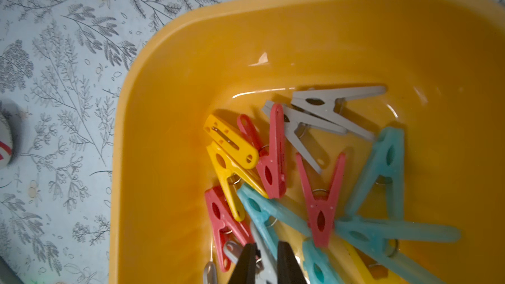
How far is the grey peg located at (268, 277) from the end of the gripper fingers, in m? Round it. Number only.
0.05

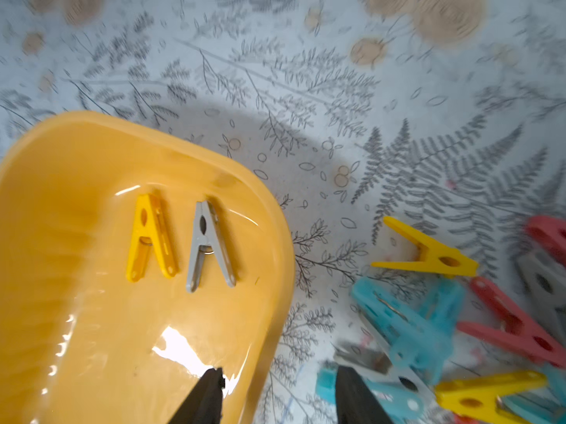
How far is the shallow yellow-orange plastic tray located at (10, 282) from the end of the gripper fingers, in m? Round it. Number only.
0.17

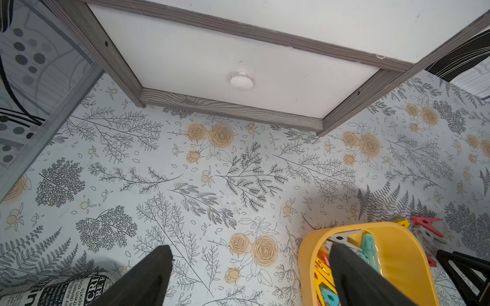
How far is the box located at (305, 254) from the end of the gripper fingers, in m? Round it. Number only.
0.18

